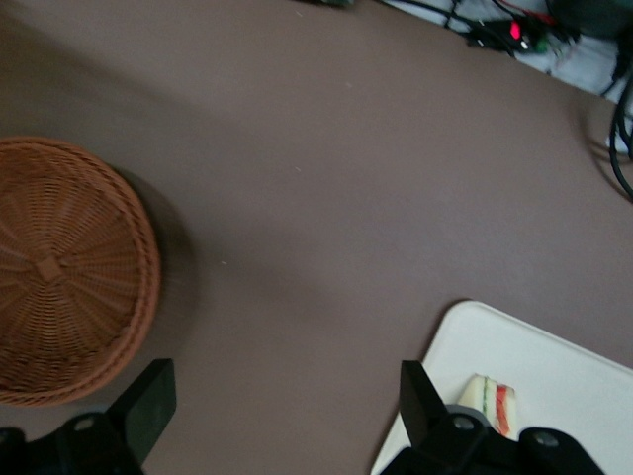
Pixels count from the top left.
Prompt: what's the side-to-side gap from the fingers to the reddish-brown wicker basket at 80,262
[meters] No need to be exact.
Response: 0.26m to the left, approximately.

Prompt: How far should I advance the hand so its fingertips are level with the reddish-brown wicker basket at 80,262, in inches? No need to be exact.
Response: 11in or so.

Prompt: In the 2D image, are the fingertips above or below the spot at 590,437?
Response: The fingertips appear above the spot at 590,437 in the 2D image.

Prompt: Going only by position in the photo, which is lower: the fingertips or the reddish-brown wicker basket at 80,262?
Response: The fingertips are lower in the photo.

